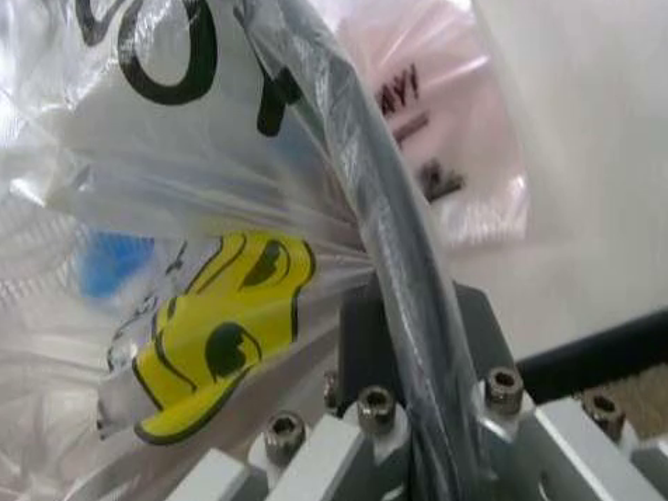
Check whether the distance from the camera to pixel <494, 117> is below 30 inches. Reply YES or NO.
YES.
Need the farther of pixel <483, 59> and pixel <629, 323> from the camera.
Pixel <629, 323>.
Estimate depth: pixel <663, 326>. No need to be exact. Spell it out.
Sixteen inches.
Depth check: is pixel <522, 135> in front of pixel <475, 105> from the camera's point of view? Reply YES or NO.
NO.
